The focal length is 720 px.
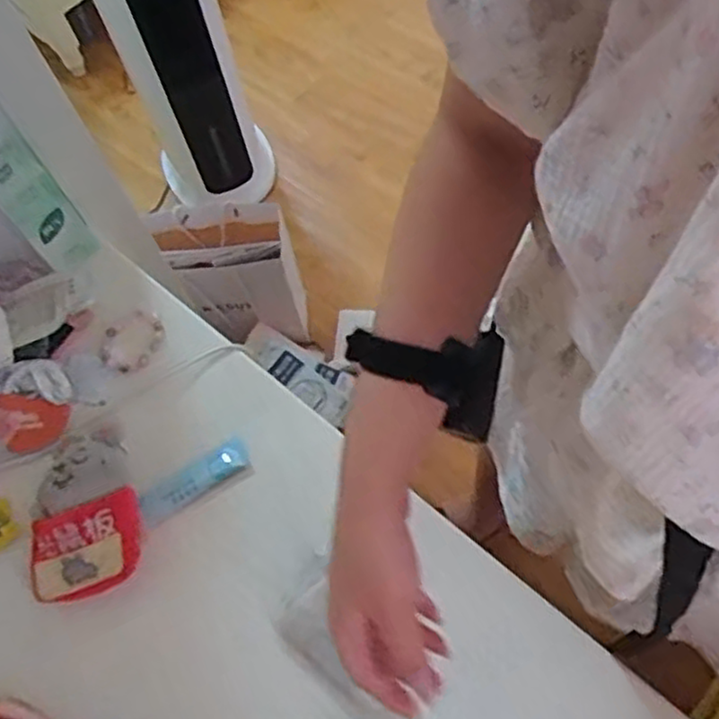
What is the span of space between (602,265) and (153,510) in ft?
1.668

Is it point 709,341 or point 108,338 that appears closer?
point 709,341

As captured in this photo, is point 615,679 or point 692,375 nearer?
point 692,375

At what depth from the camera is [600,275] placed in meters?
0.258

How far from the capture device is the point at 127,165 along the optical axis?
5.715ft

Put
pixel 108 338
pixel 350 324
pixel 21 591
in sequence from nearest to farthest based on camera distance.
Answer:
pixel 21 591 < pixel 108 338 < pixel 350 324

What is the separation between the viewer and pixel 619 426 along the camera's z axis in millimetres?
277

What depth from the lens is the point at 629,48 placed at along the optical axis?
0.217 metres

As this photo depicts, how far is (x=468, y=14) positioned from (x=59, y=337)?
56.0 centimetres

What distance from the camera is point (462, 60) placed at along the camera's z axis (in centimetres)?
28.9

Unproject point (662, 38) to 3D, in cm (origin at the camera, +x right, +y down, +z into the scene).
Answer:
(9.0, -9.5, 19.8)

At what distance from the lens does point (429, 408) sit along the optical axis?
447mm

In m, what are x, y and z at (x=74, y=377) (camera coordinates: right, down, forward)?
(-0.276, 0.013, 0.715)

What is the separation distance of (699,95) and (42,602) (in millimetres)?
624

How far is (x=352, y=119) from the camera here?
1.929 m

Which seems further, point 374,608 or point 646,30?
point 374,608

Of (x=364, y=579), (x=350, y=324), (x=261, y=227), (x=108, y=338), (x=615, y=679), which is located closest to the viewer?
(x=364, y=579)

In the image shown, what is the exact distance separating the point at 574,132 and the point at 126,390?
567 millimetres

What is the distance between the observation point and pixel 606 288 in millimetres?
260

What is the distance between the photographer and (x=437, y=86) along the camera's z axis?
1.934m

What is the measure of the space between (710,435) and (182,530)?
0.494m

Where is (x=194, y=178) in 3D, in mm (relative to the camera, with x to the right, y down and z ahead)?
(-427, -472, 1804)

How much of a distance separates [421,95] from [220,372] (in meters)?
1.470
